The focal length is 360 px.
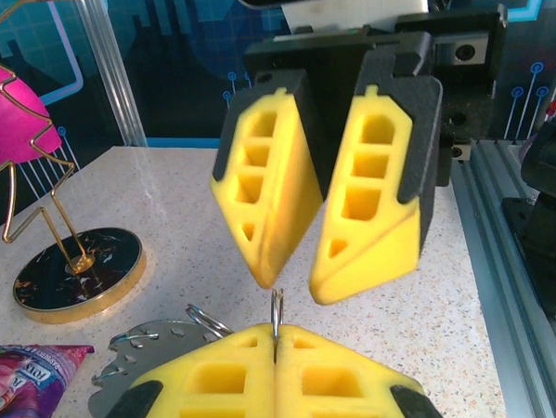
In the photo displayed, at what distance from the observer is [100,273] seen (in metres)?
0.431

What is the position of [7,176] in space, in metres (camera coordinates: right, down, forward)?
(-0.453, -0.055, 0.591)

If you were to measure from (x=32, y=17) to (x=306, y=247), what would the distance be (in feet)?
2.030

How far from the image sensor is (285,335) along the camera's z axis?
0.270ft

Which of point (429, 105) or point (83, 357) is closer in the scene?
point (429, 105)

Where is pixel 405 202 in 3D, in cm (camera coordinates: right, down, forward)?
(3.3, -0.2, 9.5)

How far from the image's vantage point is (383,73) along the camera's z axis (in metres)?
0.112

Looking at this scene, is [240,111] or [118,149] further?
[118,149]

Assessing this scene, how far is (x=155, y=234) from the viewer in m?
0.522

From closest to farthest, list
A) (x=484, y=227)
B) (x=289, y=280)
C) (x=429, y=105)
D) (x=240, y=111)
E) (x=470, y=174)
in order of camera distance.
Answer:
(x=429, y=105), (x=240, y=111), (x=289, y=280), (x=484, y=227), (x=470, y=174)

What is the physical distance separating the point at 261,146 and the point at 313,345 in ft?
0.219

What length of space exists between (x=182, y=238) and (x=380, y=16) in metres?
0.428

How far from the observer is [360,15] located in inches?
5.30

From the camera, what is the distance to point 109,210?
1.932ft

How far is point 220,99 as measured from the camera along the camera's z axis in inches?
30.42

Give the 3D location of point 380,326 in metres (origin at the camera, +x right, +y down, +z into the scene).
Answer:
(0.101, 0.116, 0.356)

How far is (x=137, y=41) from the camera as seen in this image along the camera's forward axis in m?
0.745

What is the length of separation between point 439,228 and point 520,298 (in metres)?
0.128

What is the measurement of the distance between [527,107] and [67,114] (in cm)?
84.6

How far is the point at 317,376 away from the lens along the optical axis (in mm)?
72

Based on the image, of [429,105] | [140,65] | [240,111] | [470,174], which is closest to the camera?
[429,105]

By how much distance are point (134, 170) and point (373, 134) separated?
26.47 inches

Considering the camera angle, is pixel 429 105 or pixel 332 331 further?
pixel 332 331
